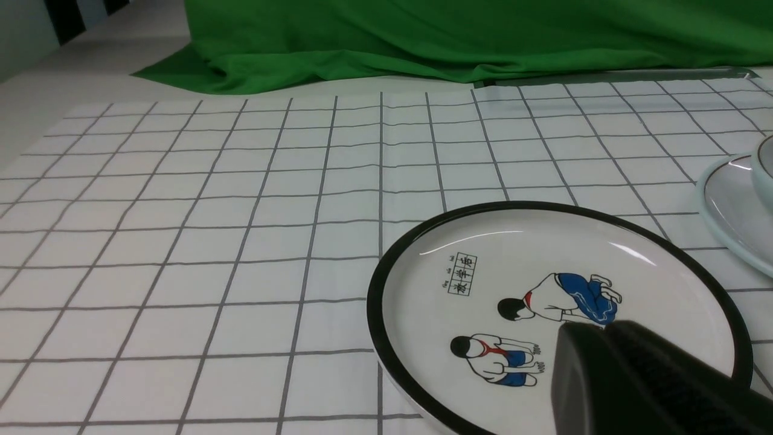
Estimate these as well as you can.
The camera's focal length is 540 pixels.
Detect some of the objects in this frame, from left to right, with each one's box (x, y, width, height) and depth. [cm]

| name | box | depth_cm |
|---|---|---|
| green cloth | [135, 0, 638, 94] | 60.6 |
| white plate with black rim | [367, 201, 385, 234] | 30.1 |
| white saucer | [697, 155, 76, 122] | 36.2 |

